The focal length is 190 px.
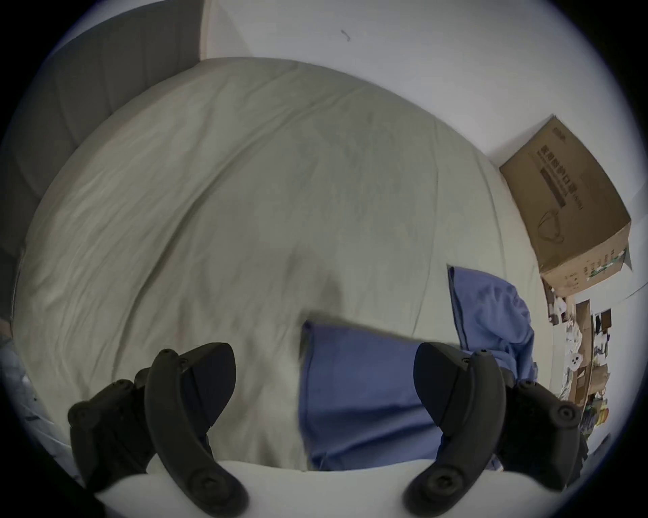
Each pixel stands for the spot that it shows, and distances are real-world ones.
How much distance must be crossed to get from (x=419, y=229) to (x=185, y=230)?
0.27 m

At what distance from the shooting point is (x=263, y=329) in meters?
0.14

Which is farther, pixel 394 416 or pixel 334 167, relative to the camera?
pixel 334 167

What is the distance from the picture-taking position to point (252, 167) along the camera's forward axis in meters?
0.20

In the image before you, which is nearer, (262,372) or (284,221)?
(262,372)

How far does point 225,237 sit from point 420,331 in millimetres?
214

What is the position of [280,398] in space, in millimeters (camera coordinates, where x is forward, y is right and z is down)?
(123, -34, 109)

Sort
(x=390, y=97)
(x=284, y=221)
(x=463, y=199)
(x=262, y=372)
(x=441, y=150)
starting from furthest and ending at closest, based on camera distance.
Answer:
1. (x=390, y=97)
2. (x=441, y=150)
3. (x=463, y=199)
4. (x=284, y=221)
5. (x=262, y=372)

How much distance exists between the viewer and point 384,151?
28.3 cm

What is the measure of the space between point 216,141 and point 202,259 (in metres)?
0.17

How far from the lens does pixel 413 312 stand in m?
0.18

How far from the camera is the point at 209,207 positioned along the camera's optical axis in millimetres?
165

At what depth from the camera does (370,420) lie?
13.2 centimetres

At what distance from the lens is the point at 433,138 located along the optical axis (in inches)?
15.81

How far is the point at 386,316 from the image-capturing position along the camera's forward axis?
17.3 centimetres

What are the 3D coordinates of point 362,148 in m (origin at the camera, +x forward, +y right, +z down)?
(0.267, 0.061, -0.176)

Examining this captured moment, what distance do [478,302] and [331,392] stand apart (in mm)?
240

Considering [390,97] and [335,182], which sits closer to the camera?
[335,182]

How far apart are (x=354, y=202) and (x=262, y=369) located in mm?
194

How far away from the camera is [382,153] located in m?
0.28

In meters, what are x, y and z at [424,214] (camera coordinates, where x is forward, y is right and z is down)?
(0.246, 0.144, -0.065)

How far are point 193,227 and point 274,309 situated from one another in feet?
0.36

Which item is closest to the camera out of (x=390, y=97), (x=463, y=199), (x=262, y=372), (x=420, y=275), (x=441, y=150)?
(x=262, y=372)
